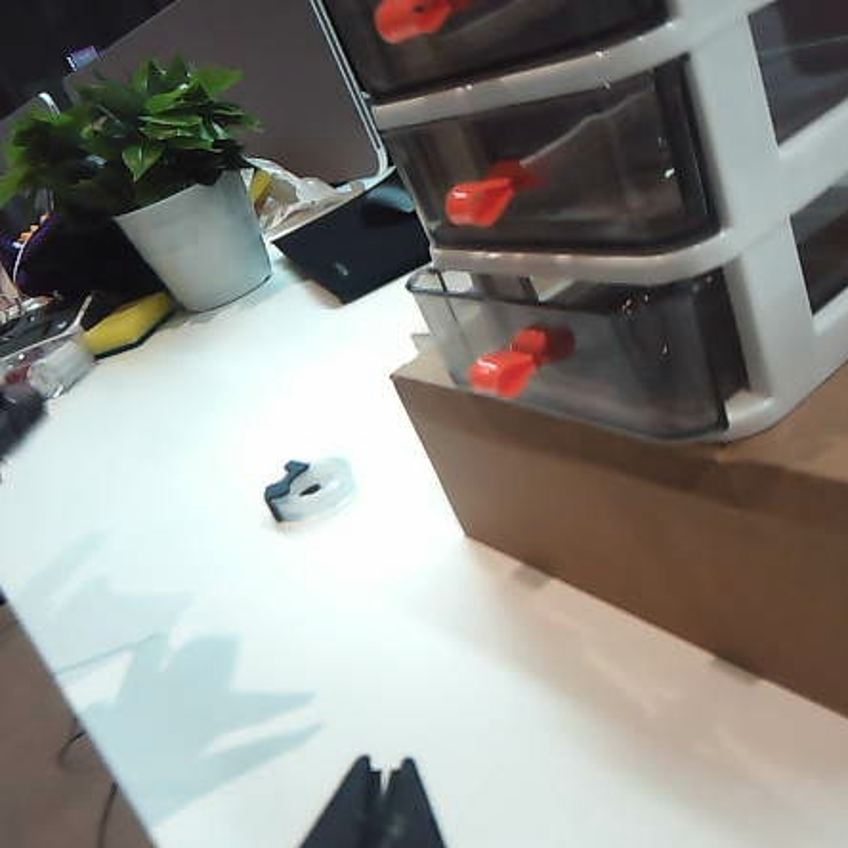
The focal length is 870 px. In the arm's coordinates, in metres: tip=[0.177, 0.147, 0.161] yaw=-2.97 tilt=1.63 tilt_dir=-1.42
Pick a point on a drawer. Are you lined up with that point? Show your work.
Drawer: at (596, 170)
Going straight down, the gripper lands: below the picture
Offset right in the picture ~ 0.047 m
Offset up in the picture ~ 0.162 m
Picture right, in the arm's axes = (cos(yaw), sin(yaw)) = (cos(-2.97), sin(-2.97)) = (-0.985, -0.171)
Picture up, in the arm's axes = (-sin(yaw), cos(yaw)) = (0.171, -0.985)
Move = offset right * picture right + offset up * picture up = 0.047 * (-0.985, -0.171) + 0.162 * (0.171, -0.985) = (-0.019, -0.168) m
Target = tip + move = (0.177, 0.147) + (-0.019, -0.168) = (0.158, -0.021) m
Length of the move = sqrt((-0.019)**2 + (-0.168)**2) = 0.169 m
Lined up (within 0.02 m)? 0.169 >= 0.02, so no
